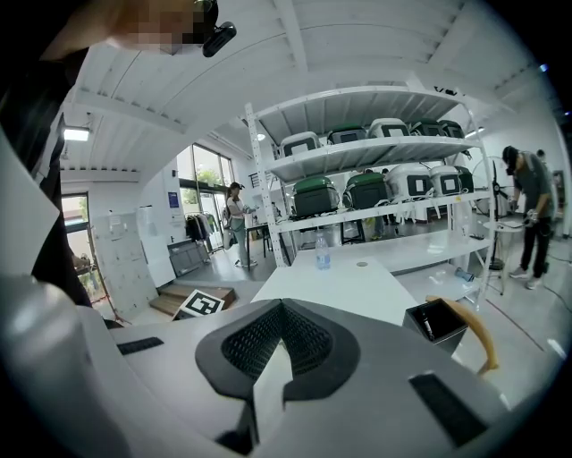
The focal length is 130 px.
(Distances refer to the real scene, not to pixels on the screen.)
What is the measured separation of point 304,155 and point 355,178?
41.2 centimetres

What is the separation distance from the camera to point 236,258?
3157mm

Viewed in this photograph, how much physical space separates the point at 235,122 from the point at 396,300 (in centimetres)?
632.7

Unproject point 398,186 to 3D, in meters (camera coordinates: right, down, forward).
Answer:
(0.805, -0.325, 0.750)

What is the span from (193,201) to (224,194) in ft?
5.731

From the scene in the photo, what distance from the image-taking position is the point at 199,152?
14.221 ft

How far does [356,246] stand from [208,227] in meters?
3.943

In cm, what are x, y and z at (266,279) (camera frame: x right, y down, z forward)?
(-22.5, 64.8, 180.9)

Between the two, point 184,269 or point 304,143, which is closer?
point 304,143

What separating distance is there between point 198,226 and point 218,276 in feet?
6.775

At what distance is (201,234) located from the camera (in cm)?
352.5

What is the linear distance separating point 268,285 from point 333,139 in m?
1.080

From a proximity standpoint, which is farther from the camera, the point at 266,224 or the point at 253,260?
the point at 253,260

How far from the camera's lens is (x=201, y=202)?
431.0 cm

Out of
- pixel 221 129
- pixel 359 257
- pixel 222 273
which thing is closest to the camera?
pixel 359 257

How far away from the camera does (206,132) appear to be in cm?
164.5

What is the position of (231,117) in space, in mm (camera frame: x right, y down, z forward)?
(-726, -1610, 1480)

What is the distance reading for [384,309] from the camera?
320 mm

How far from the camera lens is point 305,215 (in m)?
0.961

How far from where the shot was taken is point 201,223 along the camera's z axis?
3.645m

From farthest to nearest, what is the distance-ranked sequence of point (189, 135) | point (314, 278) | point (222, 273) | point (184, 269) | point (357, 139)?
point (184, 269)
point (222, 273)
point (189, 135)
point (357, 139)
point (314, 278)

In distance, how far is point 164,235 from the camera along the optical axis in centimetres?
273.1

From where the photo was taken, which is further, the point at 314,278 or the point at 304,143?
the point at 304,143
